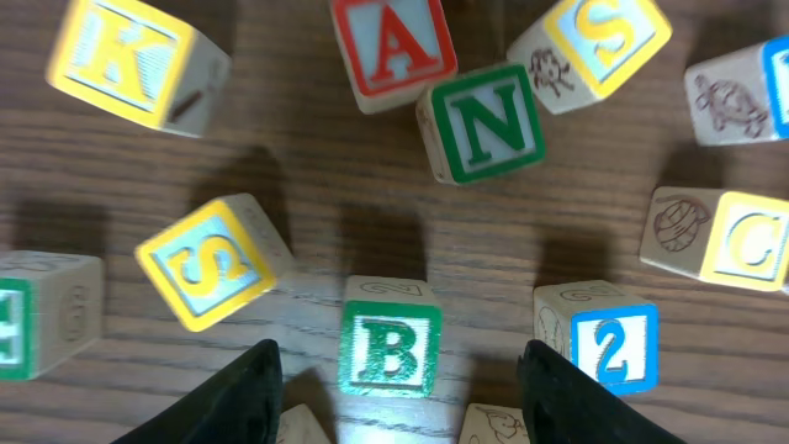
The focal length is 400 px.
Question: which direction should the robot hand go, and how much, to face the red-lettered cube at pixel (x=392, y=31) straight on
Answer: left 1mm and up 71mm

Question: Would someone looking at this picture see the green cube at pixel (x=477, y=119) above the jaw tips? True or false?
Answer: true

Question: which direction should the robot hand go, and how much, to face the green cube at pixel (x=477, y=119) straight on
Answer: right 24mm and up 48mm

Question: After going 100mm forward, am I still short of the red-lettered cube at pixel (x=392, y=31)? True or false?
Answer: false

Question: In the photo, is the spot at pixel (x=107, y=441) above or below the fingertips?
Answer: below

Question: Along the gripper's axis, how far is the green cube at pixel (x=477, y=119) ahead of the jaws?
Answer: ~46mm

